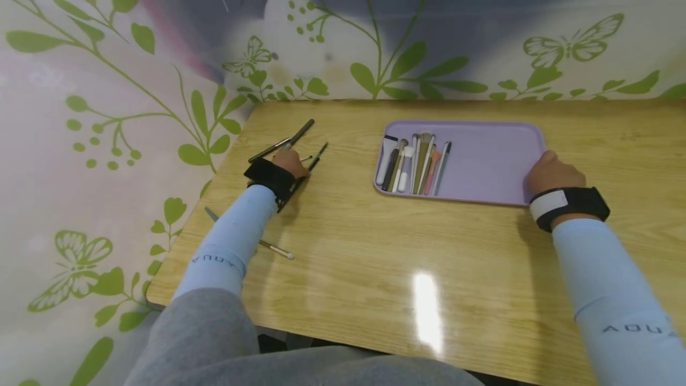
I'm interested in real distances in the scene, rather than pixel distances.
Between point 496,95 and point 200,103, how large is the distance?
0.61m

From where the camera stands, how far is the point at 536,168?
0.45m

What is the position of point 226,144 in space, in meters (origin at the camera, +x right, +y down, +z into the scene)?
(-0.285, -0.132, 0.657)

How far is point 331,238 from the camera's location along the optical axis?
484mm

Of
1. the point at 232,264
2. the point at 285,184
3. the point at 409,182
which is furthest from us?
the point at 409,182

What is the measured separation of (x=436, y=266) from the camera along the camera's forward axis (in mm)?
422

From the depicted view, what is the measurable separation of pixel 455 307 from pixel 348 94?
1.757ft

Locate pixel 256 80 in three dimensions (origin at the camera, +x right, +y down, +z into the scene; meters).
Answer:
(-0.218, -0.315, 0.680)

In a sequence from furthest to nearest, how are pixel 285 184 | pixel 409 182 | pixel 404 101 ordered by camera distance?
pixel 404 101, pixel 409 182, pixel 285 184

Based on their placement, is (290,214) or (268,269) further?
(290,214)

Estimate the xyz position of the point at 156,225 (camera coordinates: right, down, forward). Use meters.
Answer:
(-0.337, 0.065, 0.488)

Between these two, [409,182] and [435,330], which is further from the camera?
[409,182]

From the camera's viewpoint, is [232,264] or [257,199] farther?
[257,199]

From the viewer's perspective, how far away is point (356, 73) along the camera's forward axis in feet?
1.92

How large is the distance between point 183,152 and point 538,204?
24.21 inches

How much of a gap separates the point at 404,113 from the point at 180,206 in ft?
1.78

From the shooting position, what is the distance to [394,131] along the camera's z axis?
23.57 inches

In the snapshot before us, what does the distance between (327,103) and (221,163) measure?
32.1cm

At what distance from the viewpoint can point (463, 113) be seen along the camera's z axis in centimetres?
62.4

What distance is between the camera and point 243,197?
0.39m

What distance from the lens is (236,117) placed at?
0.69 m

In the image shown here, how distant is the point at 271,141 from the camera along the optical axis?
671mm

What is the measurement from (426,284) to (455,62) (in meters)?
0.44
